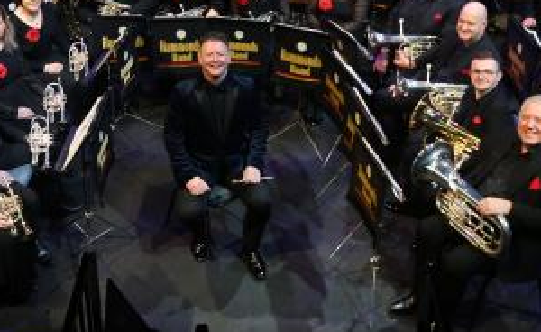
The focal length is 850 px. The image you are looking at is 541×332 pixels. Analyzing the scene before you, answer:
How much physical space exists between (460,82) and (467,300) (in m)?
1.66

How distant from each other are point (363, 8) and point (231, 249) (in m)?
2.50

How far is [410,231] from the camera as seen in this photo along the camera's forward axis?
6.29m

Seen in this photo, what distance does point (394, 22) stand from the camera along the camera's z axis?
7296 mm

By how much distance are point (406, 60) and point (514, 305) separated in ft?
6.69

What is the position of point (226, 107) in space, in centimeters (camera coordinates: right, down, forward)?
(-29, -39, 566)

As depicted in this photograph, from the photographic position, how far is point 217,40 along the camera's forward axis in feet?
18.3

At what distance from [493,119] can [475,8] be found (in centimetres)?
105

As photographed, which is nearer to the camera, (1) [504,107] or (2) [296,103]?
(1) [504,107]

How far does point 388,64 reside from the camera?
6.94 metres

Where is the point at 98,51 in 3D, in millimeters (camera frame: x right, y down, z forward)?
(-1417, -940, 6930)

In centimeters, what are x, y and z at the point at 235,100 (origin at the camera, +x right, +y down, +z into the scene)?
(-23, -44, 565)

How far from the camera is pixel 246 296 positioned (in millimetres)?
5698

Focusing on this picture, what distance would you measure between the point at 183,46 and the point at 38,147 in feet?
5.26

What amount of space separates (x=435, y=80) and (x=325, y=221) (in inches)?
54.5

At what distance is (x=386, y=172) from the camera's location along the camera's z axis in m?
4.75

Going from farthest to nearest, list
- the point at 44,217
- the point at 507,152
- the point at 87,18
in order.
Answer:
1. the point at 87,18
2. the point at 44,217
3. the point at 507,152

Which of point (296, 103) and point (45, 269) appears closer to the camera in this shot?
point (45, 269)

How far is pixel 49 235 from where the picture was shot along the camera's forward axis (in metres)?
6.18

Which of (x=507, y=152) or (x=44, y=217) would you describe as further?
(x=44, y=217)

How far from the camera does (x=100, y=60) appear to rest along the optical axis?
588 centimetres

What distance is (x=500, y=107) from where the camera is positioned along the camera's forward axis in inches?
217

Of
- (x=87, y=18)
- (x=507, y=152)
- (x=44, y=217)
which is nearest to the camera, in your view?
(x=507, y=152)
